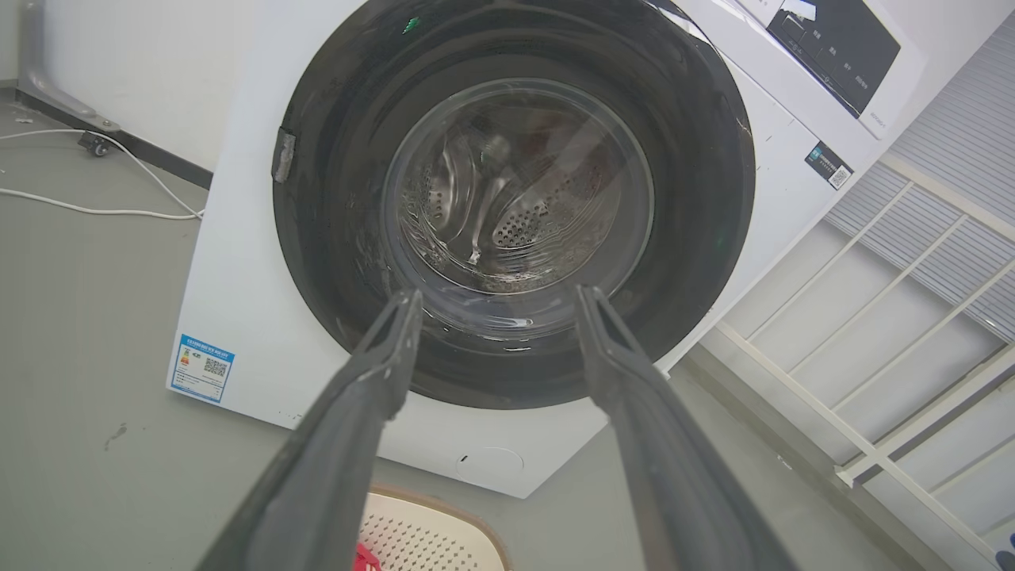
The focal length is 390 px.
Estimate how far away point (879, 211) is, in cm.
139.5
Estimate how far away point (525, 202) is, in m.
0.474
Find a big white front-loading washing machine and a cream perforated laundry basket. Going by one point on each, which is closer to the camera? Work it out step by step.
Big white front-loading washing machine: pixel (492, 151), depth ≈ 43.6 cm
Cream perforated laundry basket: pixel (421, 534), depth ≈ 50.2 cm
Compare the depths: 43.6 < 50.2
Answer: big white front-loading washing machine
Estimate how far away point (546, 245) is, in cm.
50.7
